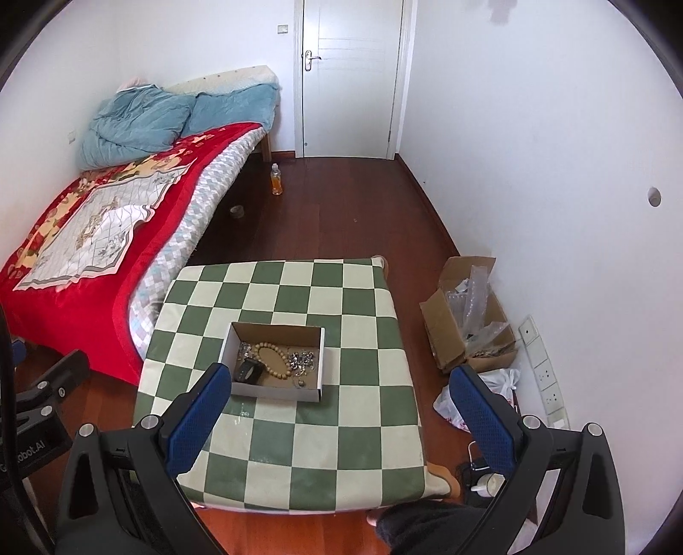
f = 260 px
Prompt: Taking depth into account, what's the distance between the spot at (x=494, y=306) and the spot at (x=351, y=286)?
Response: 0.663 m

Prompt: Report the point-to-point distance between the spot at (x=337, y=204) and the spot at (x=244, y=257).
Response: 0.723 m

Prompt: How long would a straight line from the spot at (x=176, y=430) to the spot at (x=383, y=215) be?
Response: 1.676 m

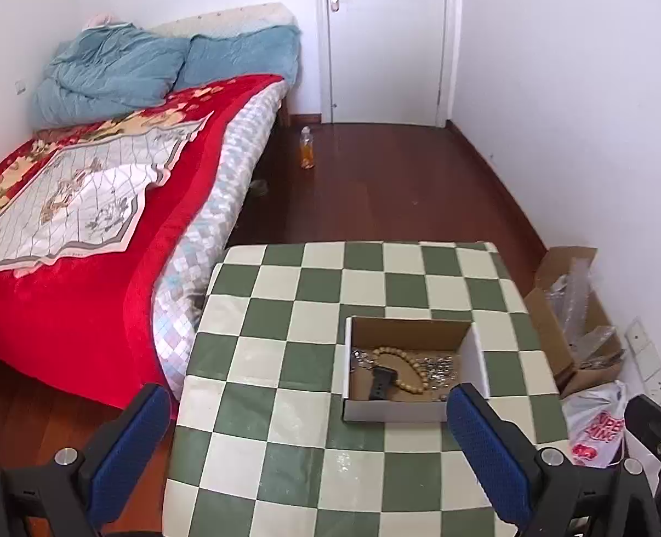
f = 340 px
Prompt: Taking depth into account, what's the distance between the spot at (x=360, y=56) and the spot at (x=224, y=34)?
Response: 0.909 m

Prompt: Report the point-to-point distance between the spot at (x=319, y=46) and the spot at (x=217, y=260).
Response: 1.932 m

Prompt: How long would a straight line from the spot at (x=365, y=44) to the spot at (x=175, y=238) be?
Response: 2.016 m

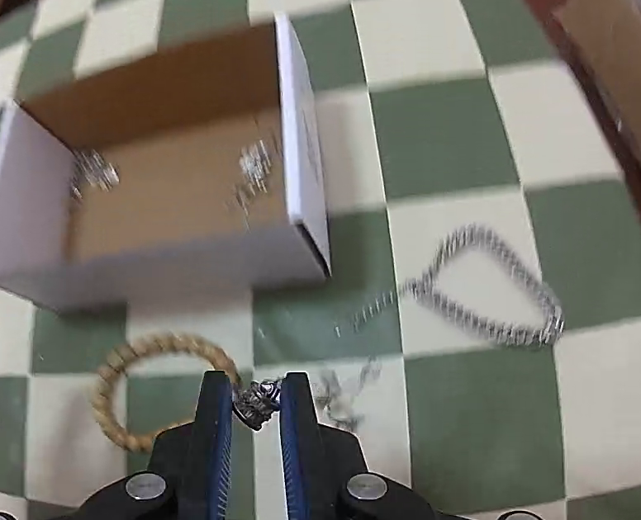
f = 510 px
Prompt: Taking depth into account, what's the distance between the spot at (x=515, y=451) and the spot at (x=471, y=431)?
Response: 0.024 m

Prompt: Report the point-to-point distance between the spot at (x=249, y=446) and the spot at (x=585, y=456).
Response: 0.166 m

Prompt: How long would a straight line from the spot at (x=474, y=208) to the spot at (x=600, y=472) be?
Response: 0.150 m

